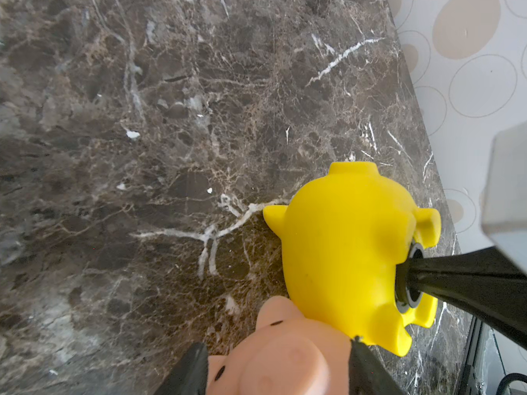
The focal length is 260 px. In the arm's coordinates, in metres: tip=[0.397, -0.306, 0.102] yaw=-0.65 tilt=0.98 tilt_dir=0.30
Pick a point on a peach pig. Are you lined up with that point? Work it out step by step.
Peach pig: pixel (283, 383)
Spot straight below the gripper: (183, 329)
Error right in the picture ≈ 0.008 m
Error up in the picture ≈ -0.011 m
Picture right, in the arm's axes = (cos(yaw), sin(yaw)) = (cos(-0.65), sin(-0.65)) = (0.796, -0.605)
Picture up, in the arm's axes = (-sin(yaw), cos(yaw)) = (0.605, 0.796)
Move = error right × picture right + error up × picture up = 0.008 × (0.796, -0.605) + (-0.011) × (0.605, 0.796) = (0.000, -0.014) m
Goal = tip + move = (0.397, -0.306) + (0.000, -0.014) = (0.397, -0.320) m
Distance to move = √(0.000² + (-0.014)²) = 0.014 m
Lined up (within 0.02 m)? 0.014 < 0.02, so yes
